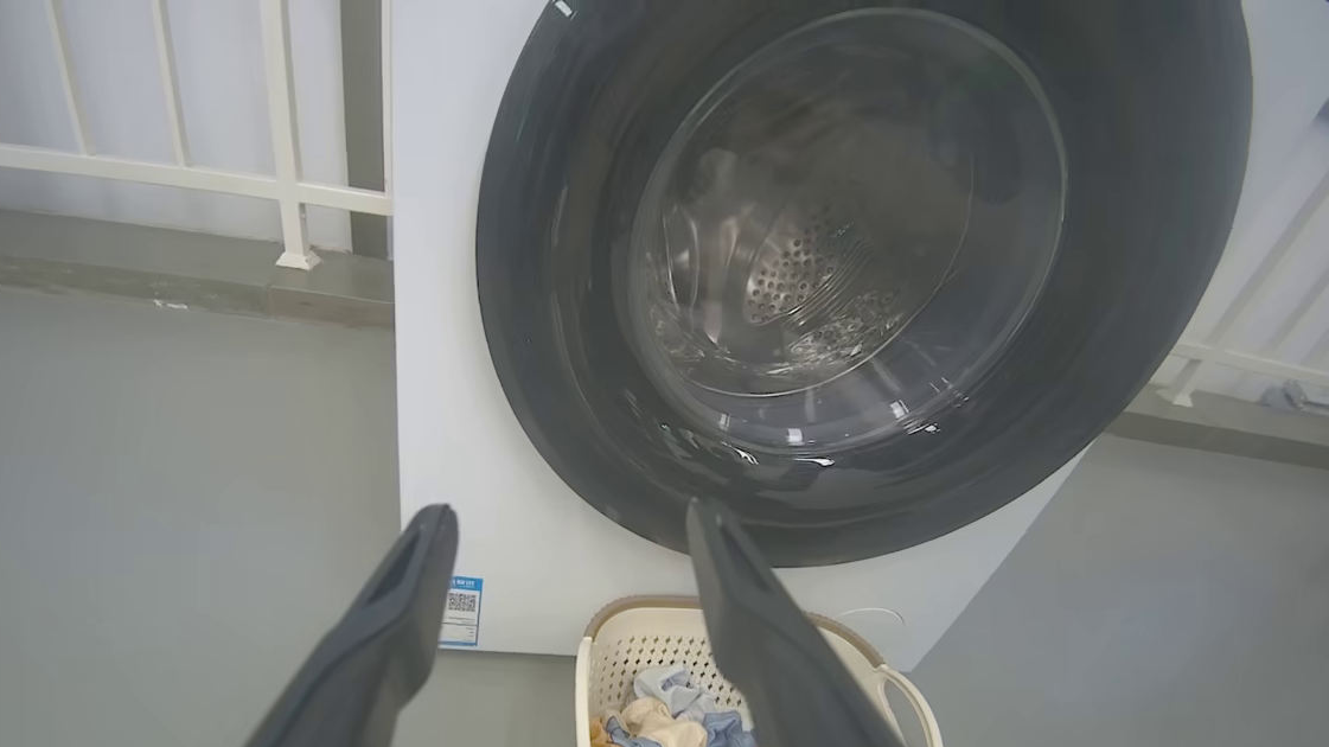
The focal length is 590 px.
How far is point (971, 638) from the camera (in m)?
0.748
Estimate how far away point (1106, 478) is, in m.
1.193
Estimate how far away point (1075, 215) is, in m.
0.362
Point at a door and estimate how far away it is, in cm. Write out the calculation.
Position in the image: (542, 355)
Opposite edges: (477, 283), (1207, 283)
Apparent size = 1207 − 477 = 730 px
Physical size ≈ 46.4 cm
Distance from the camera = focal length × physical size ÷ apparent size = 590 × 46.4 ÷ 730 = 37.5 cm
